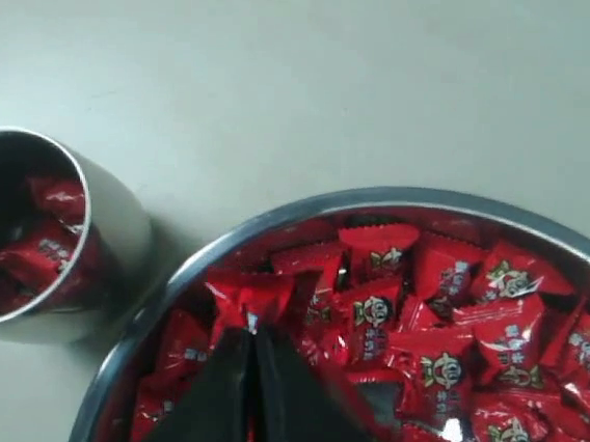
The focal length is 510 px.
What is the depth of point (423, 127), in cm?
23.3
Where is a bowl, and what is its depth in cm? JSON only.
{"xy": [480, 220], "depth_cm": 18.5}
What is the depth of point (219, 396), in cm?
8.4
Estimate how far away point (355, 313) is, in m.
0.194
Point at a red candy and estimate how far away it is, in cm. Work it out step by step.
Pixel: (512, 272)
Opposite edges: (518, 248), (522, 295)
Apparent size = √((522 - 518)² + (295 - 248)²) = 47 px
Actual size ≈ 1.7 cm
Distance from the camera = focal length · actual size / apparent size = 510 · 1.7 / 47 = 18.4 cm
